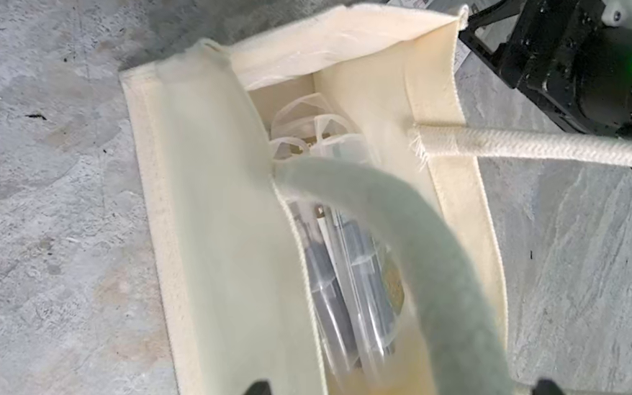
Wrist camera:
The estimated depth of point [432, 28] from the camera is 8.5 in.
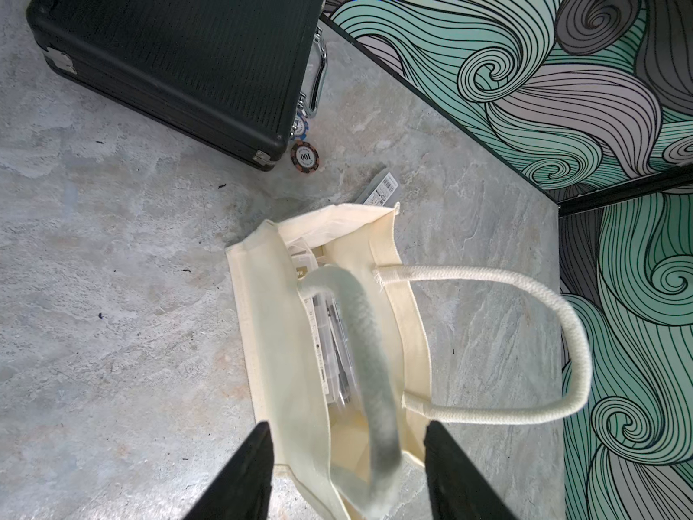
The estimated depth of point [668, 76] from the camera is 19.1 in.
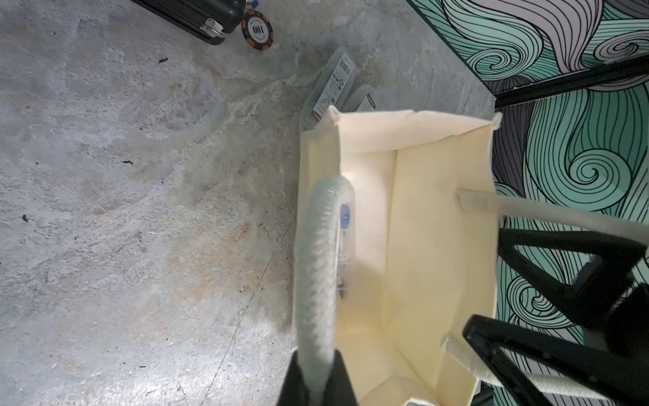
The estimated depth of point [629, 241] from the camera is 7.4 in.
